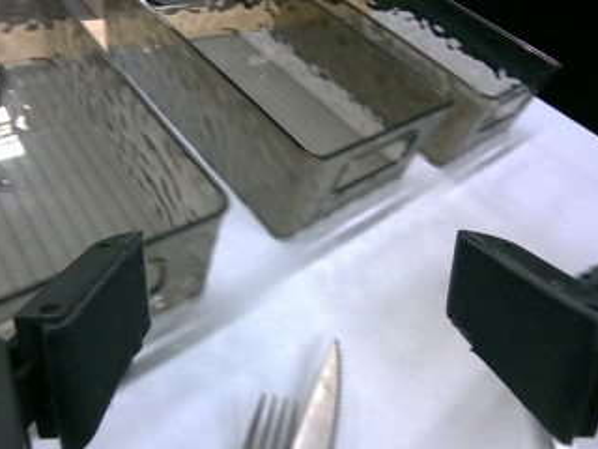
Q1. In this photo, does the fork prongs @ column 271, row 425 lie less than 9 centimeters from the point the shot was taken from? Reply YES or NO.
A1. NO

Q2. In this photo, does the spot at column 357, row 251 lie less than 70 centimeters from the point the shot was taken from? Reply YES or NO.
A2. YES

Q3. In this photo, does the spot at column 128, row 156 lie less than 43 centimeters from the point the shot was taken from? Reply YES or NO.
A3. YES

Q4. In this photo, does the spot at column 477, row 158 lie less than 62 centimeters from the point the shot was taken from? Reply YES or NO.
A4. YES

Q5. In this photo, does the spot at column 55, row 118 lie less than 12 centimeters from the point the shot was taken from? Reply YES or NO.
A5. NO

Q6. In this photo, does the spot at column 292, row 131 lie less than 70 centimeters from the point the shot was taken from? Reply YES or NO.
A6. YES

